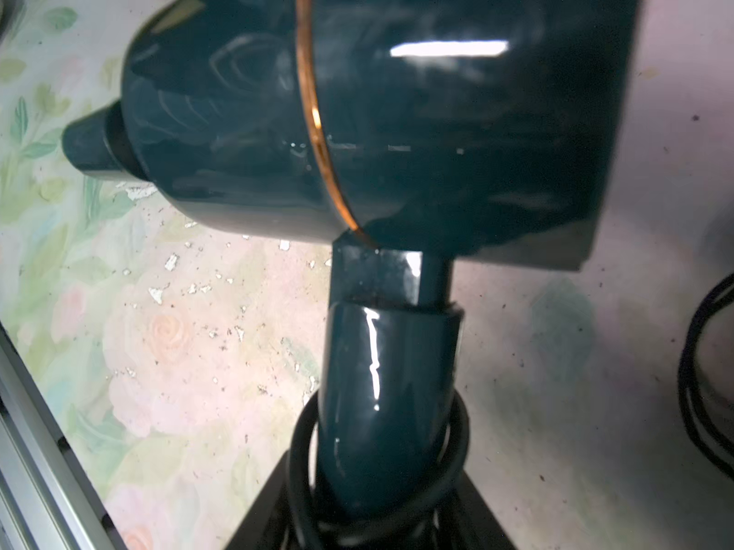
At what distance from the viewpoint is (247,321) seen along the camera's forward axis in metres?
0.206

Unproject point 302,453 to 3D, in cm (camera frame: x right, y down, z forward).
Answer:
(-1.6, 4.1, 7.4)

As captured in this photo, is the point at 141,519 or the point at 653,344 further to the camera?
the point at 141,519

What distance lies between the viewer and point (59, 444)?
22.9 centimetres

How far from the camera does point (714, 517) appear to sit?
0.138 meters

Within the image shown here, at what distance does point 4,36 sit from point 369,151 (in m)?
0.514

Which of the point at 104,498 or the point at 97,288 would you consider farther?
the point at 97,288

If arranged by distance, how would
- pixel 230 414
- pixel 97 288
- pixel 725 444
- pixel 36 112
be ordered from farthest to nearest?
1. pixel 36 112
2. pixel 97 288
3. pixel 230 414
4. pixel 725 444

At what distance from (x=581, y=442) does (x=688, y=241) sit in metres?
0.108

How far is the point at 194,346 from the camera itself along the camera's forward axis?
0.212 metres

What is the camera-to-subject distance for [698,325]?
14.9 cm

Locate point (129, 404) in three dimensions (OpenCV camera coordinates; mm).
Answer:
(-173, 88, 217)

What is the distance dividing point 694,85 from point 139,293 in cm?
36.7

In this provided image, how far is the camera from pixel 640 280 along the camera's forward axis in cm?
16.0

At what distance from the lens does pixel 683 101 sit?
170mm

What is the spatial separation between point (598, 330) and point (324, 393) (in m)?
0.156

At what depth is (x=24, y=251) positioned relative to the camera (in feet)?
0.879

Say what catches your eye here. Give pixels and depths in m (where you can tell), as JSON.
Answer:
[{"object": "barrel", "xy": [391, 119], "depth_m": 0.052}, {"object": "black cord", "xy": [301, 457]}]
